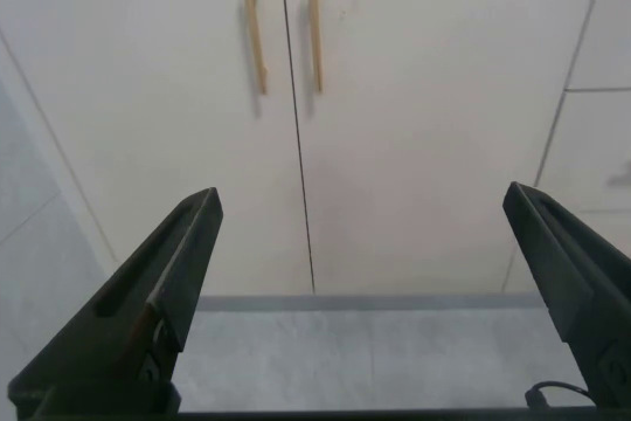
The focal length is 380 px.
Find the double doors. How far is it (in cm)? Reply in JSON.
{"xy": [431, 152], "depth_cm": 65.2}
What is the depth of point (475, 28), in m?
0.534
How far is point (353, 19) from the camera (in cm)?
52.5
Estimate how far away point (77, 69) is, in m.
0.559
